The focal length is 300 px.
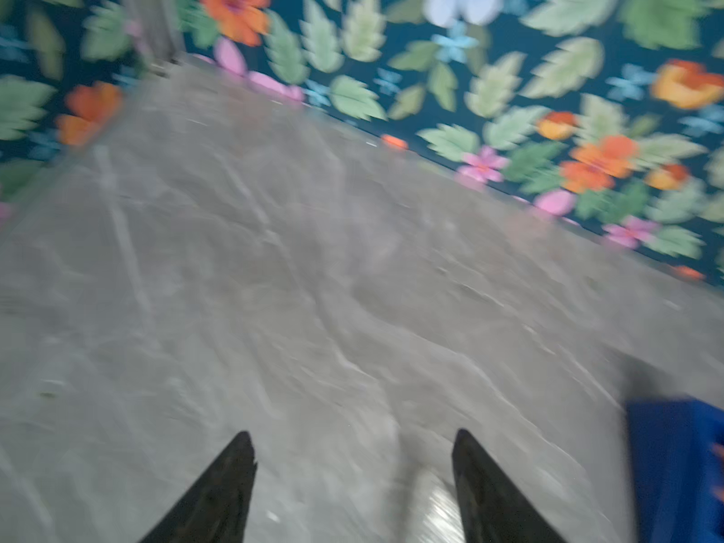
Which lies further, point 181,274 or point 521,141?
point 521,141

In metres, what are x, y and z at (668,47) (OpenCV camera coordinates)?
(0.306, -0.209, 0.300)

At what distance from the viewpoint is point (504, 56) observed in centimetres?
34.1

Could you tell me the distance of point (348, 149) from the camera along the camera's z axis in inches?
16.19

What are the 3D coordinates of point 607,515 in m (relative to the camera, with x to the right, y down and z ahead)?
(0.235, 0.219, 0.288)

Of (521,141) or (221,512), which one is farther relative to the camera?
(521,141)

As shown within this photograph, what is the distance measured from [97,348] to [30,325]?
0.055 m

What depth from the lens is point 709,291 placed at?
480 millimetres

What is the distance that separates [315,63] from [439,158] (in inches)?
8.28

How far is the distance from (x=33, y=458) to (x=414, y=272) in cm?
34.5

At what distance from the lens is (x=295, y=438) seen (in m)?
0.255

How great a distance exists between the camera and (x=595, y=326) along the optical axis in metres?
0.383

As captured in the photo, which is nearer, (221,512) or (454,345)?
(221,512)

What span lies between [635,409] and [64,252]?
1.892 ft

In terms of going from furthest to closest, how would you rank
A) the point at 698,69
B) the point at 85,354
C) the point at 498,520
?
1. the point at 698,69
2. the point at 85,354
3. the point at 498,520

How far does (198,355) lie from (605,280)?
0.519m

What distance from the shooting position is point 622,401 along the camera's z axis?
0.346m

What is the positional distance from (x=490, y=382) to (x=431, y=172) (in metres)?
0.270

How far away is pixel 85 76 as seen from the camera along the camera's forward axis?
35.7 cm

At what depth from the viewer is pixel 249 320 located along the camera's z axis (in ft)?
0.940

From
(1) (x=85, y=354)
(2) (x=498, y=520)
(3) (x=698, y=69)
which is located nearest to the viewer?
(2) (x=498, y=520)

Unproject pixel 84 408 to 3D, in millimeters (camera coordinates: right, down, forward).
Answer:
(-211, 98, 232)

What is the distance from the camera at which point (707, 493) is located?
0.246 meters
